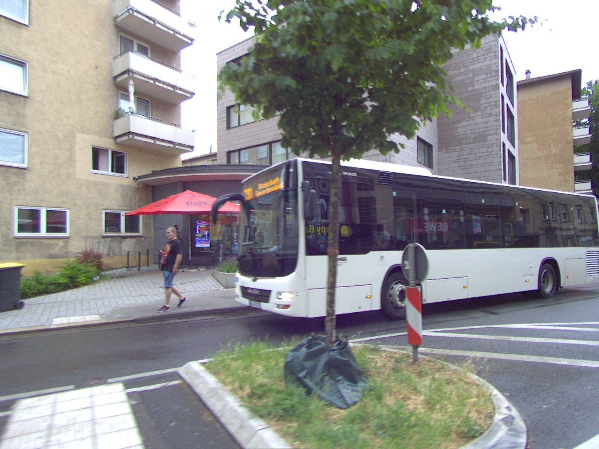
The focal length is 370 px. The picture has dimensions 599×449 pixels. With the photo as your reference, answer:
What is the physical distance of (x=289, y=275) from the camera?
6.54 meters

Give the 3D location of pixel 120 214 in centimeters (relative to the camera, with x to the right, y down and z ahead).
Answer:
(-849, -45, 1713)

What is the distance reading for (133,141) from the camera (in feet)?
56.2

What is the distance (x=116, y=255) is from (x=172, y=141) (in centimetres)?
627

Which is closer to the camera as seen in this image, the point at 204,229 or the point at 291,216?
the point at 291,216

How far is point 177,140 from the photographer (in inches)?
713

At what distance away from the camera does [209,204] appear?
13442 millimetres

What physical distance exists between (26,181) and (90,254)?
13.4 ft

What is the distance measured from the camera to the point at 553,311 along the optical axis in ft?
26.1

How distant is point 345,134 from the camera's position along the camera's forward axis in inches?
157

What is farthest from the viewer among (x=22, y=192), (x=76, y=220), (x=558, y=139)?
(x=558, y=139)

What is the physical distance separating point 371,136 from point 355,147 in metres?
0.27

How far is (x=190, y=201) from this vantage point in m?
13.1

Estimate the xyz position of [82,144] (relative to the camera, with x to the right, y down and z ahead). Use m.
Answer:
(-9.49, -3.38, 15.74)

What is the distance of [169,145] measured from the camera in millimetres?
18017

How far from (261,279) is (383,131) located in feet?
14.3

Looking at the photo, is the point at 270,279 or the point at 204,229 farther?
the point at 204,229

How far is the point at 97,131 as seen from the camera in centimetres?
1633

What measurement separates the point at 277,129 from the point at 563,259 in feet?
34.9

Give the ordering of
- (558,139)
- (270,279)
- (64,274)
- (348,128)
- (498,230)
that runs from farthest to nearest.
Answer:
(558,139) > (64,274) > (498,230) > (270,279) > (348,128)

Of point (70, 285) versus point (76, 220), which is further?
point (76, 220)

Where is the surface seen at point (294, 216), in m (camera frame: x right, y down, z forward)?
(-0.15, -0.18, 9.08)

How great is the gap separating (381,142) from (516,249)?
7.87m
